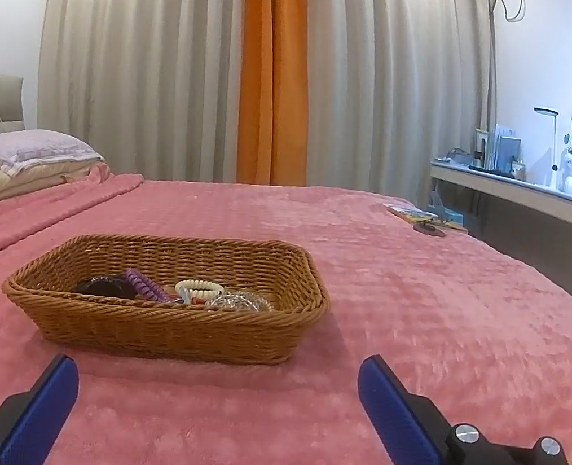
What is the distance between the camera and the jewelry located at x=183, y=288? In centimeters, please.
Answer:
Somewhere near 33.4 cm.
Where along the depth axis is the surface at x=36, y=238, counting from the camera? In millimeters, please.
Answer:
Looks like 544 mm.
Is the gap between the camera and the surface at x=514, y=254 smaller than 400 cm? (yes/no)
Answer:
Yes.
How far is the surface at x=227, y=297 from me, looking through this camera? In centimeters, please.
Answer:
Maybe 32.1 cm.
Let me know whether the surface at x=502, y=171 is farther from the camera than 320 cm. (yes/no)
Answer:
No.
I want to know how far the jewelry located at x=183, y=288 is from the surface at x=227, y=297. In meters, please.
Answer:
About 0.049 m, straight-line.
